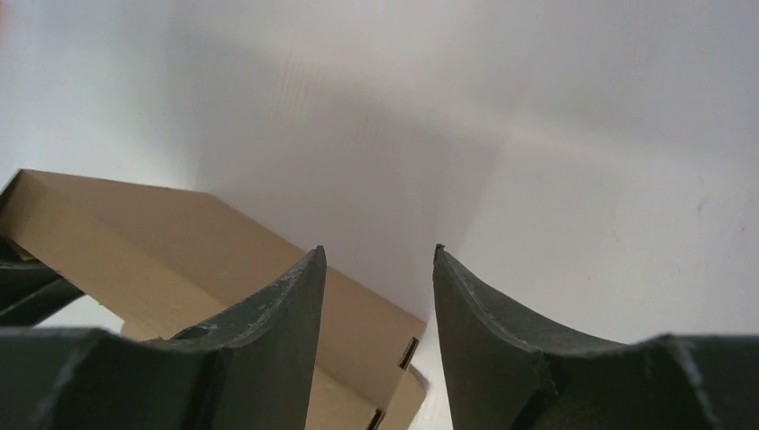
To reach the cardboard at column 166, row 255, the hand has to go left.
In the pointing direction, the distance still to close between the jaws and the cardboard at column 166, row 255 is 0.019 meters.
